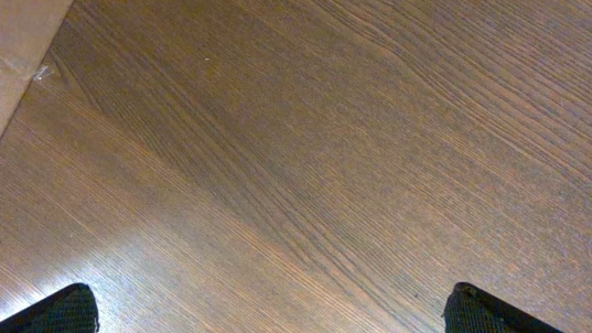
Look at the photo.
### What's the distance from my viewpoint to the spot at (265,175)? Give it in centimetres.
29.6cm

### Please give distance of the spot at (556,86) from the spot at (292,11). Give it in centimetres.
20.2cm

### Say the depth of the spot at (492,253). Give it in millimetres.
278mm

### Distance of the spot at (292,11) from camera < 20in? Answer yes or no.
Yes

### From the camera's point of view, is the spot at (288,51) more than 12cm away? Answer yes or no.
Yes

